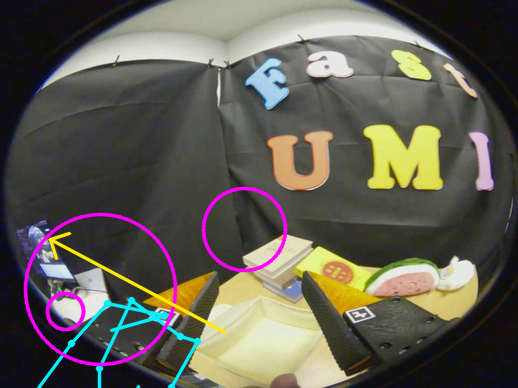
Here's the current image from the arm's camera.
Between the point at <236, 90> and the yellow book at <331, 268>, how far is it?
119.7 cm.
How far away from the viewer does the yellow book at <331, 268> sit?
52.3 cm.
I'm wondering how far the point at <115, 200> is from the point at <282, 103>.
100.5 cm.
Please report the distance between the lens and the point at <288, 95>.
74.6 cm.
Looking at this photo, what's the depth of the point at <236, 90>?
91.7 cm.
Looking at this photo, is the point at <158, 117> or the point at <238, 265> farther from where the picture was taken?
The point at <238, 265>.
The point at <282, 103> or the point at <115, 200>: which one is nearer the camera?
The point at <115, 200>.
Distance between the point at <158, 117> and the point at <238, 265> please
116.8 cm.
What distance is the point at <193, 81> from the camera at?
81.6 cm.
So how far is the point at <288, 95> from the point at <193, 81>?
62.3 cm.
